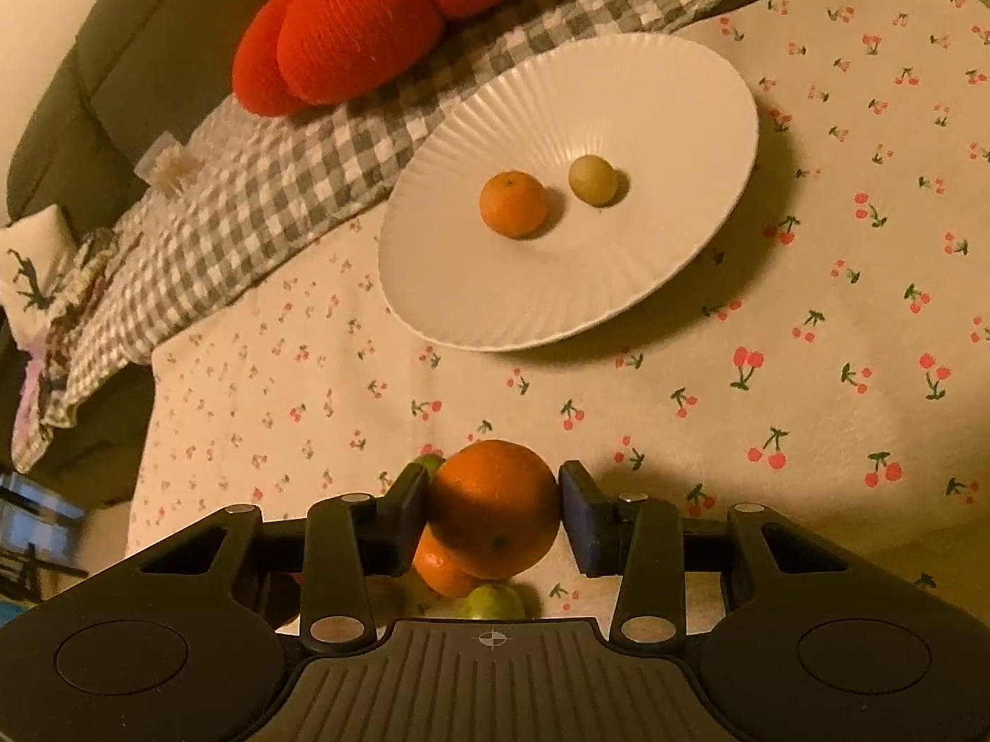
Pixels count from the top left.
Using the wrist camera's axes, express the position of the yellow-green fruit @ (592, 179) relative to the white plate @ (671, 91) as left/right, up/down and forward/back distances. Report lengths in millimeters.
left by 43 mm; down by 49 mm; forward by 11 mm
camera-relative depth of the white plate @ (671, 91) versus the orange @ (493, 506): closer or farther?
farther
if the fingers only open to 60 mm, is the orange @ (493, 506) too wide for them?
no
